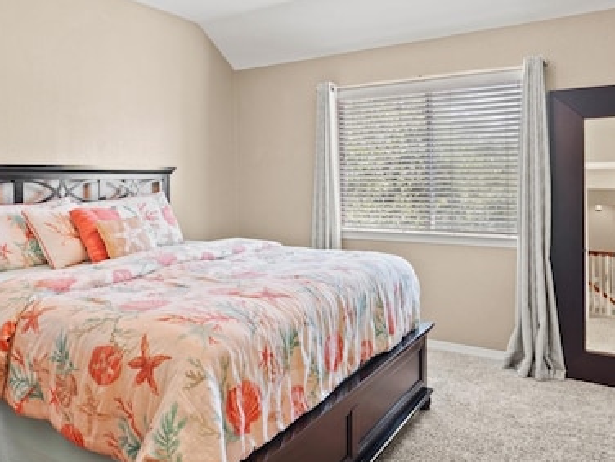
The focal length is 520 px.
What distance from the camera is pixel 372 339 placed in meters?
2.57

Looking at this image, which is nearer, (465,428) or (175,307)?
(175,307)

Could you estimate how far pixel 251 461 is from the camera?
5.56 feet

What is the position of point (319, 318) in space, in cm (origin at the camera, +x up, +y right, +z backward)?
(-35, 4, -216)

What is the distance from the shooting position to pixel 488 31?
3997 millimetres

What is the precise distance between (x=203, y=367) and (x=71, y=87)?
2.84 meters

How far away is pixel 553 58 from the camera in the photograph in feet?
12.5

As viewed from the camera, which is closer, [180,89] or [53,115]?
[53,115]

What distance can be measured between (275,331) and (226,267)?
942 millimetres

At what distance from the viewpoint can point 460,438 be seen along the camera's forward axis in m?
2.90

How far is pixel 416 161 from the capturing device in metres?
4.44

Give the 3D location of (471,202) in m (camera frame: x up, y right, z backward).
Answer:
(0.23, 1.25, -4.25)

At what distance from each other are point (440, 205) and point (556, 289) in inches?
39.6

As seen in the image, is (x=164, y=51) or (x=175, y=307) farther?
(x=164, y=51)

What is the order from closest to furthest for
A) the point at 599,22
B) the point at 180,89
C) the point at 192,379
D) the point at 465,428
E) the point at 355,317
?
1. the point at 192,379
2. the point at 355,317
3. the point at 465,428
4. the point at 599,22
5. the point at 180,89

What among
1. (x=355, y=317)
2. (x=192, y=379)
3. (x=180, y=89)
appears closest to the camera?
(x=192, y=379)

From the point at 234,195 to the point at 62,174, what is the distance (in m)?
2.03

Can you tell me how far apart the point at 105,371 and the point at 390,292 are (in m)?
1.59

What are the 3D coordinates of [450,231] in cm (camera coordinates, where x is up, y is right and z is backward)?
(0, 111, -436)

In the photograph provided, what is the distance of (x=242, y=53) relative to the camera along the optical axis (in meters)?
4.86

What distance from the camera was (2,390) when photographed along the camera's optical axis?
6.25ft

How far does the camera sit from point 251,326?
69.9 inches

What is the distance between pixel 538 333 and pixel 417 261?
1016 millimetres
